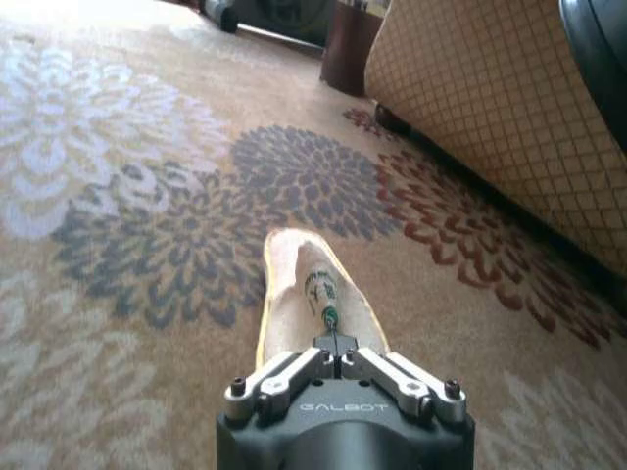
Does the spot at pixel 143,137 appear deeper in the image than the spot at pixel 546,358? yes
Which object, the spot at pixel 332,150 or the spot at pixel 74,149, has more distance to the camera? It's the spot at pixel 332,150.
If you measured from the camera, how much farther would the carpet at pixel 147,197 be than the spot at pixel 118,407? 0.190m, approximately.
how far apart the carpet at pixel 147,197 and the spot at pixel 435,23 I'd say 0.784m.
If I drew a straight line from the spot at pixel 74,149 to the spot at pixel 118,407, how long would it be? Estimated: 0.357m.
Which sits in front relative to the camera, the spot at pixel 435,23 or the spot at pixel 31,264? The spot at pixel 31,264 is nearer.
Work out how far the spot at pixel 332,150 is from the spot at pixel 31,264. Approximately 0.572m.
